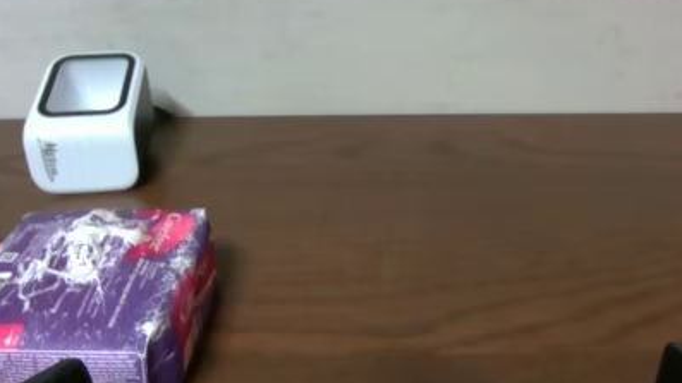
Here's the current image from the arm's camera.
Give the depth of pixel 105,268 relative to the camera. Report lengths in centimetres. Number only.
29.2
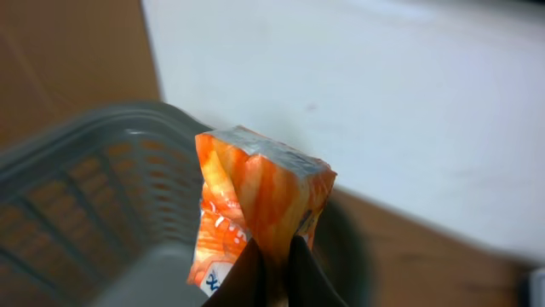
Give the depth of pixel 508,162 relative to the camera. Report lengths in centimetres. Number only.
41.1
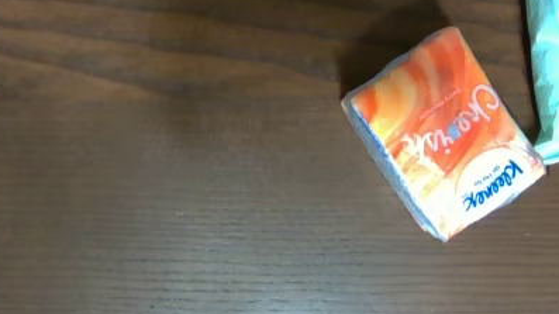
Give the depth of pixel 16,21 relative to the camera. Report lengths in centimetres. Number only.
20.5
